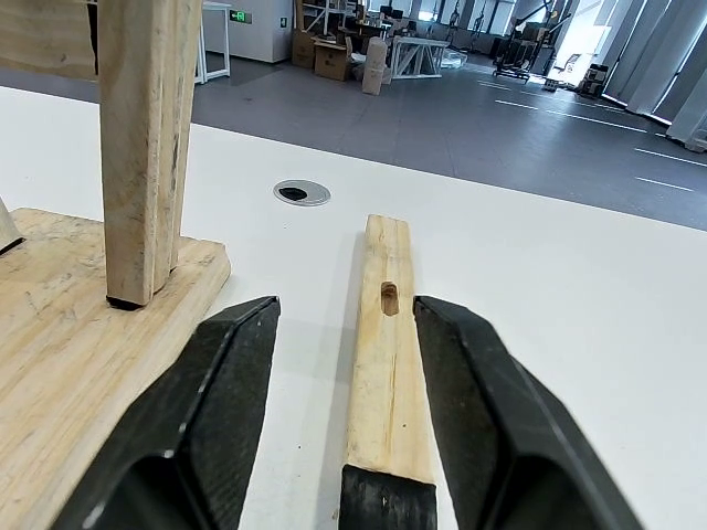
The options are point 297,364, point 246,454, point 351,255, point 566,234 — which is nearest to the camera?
point 246,454

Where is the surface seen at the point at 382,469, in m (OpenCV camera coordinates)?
(0.013, 0.069, 0.126)

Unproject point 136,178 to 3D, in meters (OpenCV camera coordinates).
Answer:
(-0.081, -0.042, 0.129)

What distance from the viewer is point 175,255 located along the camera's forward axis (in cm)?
18.4

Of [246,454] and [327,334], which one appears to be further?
[327,334]

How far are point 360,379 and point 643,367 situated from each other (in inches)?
7.89

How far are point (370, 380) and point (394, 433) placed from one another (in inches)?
1.03

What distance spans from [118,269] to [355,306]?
0.132 m

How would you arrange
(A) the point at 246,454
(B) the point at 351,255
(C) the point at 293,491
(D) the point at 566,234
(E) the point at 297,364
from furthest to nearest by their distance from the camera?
(D) the point at 566,234 > (B) the point at 351,255 > (E) the point at 297,364 > (C) the point at 293,491 > (A) the point at 246,454

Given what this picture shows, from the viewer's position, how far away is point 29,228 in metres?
0.200

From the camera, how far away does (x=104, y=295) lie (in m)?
0.168

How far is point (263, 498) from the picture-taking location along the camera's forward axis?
0.437 feet

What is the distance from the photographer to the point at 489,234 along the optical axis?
331mm

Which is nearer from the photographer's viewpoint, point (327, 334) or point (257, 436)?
point (257, 436)

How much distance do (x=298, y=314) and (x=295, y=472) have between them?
9.3 centimetres

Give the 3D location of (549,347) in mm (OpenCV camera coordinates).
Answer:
(133, 40, 224)

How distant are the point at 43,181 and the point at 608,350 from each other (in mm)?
463

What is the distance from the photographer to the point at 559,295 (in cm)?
27.0

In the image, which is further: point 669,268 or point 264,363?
point 669,268

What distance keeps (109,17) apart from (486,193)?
0.391 meters

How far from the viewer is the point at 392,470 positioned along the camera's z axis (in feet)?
0.416

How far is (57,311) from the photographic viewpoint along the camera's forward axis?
155 millimetres

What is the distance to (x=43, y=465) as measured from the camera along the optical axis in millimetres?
107
